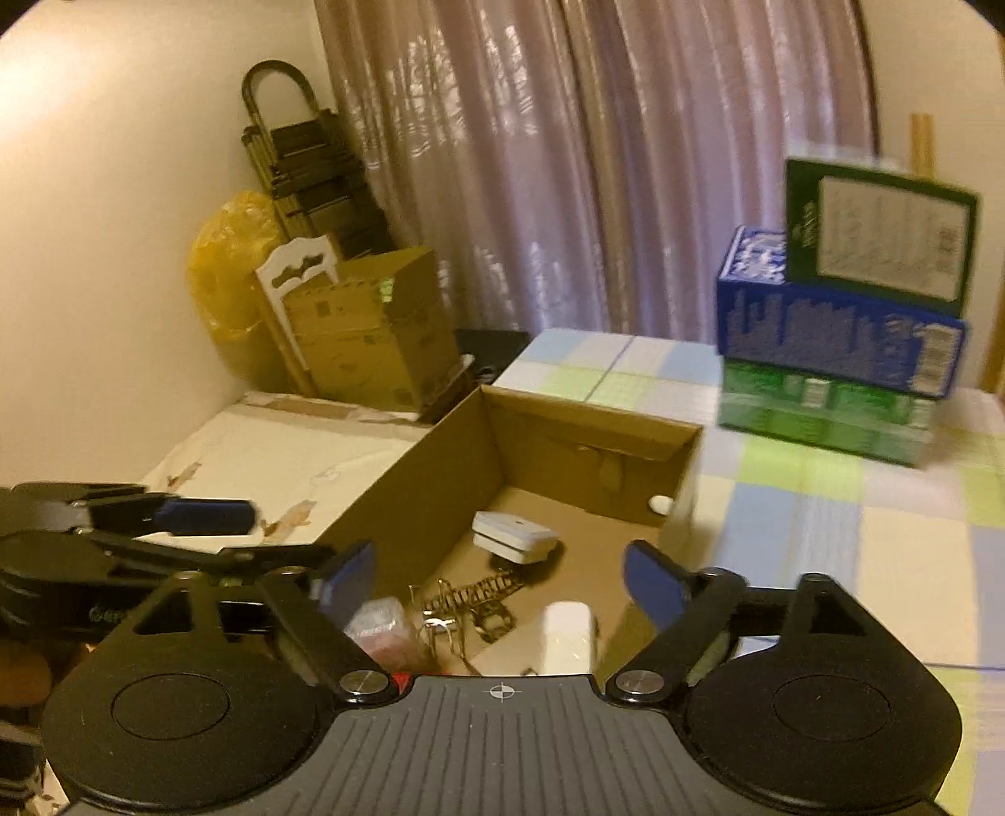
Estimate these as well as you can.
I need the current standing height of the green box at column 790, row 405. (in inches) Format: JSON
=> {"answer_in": 3.3}
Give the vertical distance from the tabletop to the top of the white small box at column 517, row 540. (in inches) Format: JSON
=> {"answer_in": 2.3}
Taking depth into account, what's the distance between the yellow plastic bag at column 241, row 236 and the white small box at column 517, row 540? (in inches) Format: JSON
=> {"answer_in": 54.0}
